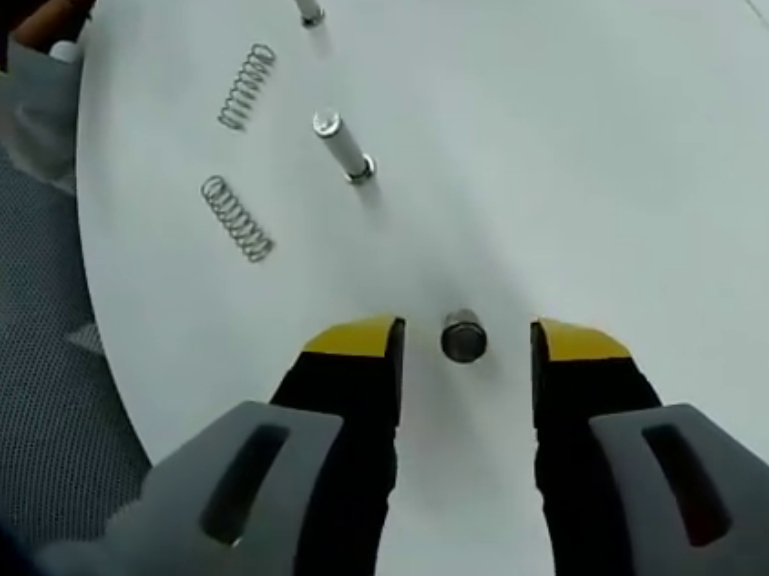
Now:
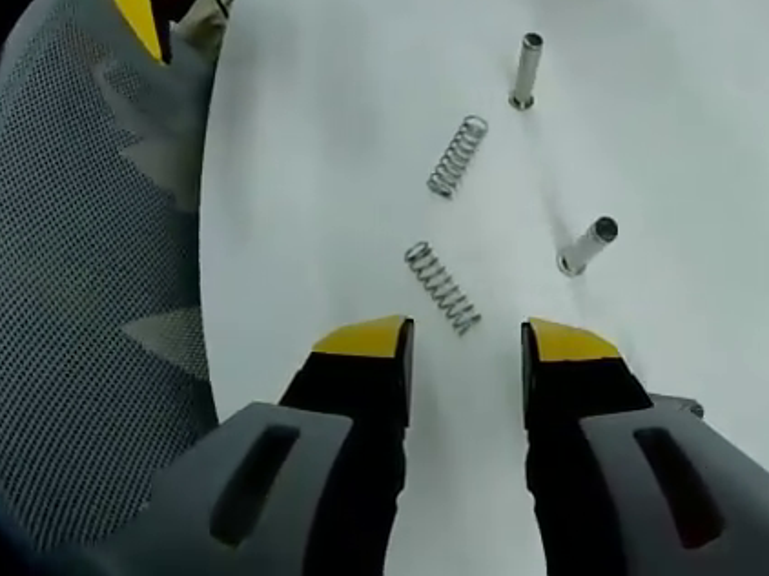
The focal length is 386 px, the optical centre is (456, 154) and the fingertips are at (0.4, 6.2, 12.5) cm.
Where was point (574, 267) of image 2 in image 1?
[356, 175]
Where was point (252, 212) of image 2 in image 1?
[110, 189]
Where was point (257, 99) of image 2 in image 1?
[114, 85]
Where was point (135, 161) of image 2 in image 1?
[19, 165]
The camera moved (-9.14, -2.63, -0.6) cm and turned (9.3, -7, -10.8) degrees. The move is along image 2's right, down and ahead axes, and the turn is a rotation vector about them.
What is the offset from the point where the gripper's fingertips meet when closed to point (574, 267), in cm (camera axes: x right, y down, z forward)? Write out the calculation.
Match in image 1: (356, 175)
Lens distortion: small
Without the rotation = (356, 175) rotated by (-9.3, 7, 10.8) degrees = (395, 223)
Parallax in x = 395 - 574 = -179 px
Pixels from centre = 395 - 456 = -61 px
Depth = (focal length * move right - pixels from centre * move ahead) / parallax = (386 * (-9.14) - (-61) * (-0.6)) / (-179) = (-3528.04 - 36.6) / (-179) = -3564.64 / (-179) = 19.9 cm
Right of the camera ≈ 6.5 cm
Down from the camera ≈ 6.2 cm
Offset = (right, down, depth) - fingertips = (6.5, 6.2, 19.9) - (0.4, 6.2, 12.5) = (6.1, 0.0, 7.4) cm
Is that point where the fingertips would close? no
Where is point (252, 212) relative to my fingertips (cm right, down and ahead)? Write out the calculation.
Match in image 1: (110, 189)
Lens distortion: too large to triangulate
Estimated depth ≈ 21.9 cm
Right of the camera ≈ -13.0 cm
Down from the camera ≈ 3.6 cm
Offset = (right, down, depth) - fingertips = (-13.0, 3.6, 21.9) - (0.4, 6.2, 12.5) = (-13.4, -2.6, 9.4) cm
Is that point where the fingertips would close? no
